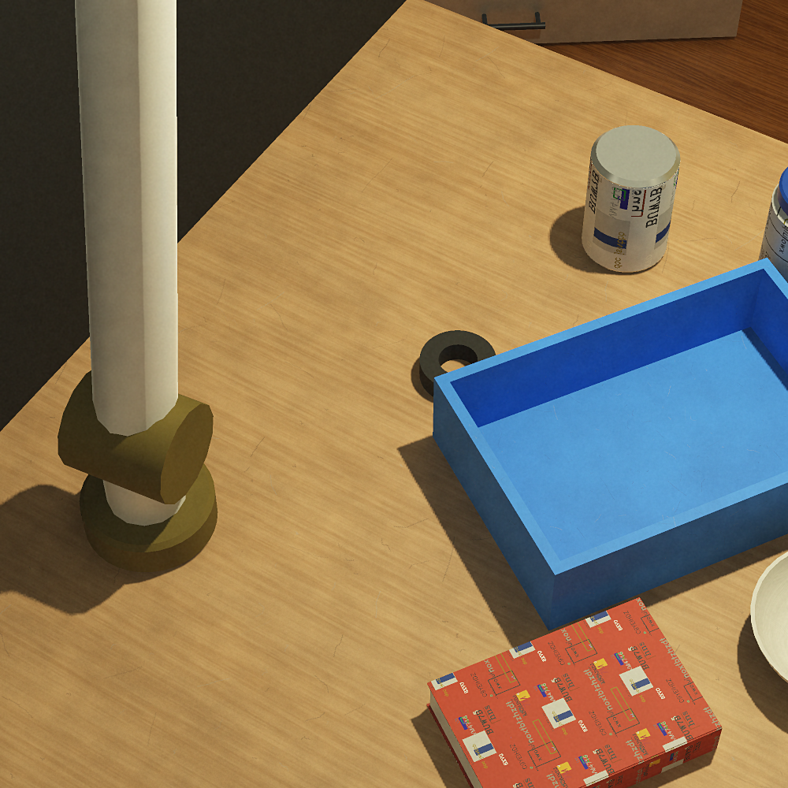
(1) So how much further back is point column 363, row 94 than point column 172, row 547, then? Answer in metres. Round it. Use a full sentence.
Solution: Relative to point column 172, row 547, point column 363, row 94 is further back by 0.4 metres.
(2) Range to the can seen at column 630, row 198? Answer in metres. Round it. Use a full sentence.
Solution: Looking through the camera, the can seen at column 630, row 198 is about 1.5 metres away.
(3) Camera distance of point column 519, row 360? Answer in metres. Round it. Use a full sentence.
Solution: The image puts point column 519, row 360 at a depth of 1.5 metres.
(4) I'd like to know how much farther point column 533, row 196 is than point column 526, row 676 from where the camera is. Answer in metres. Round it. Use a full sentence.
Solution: Depth-wise, point column 533, row 196 exceeds point column 526, row 676 by 0.3 metres.
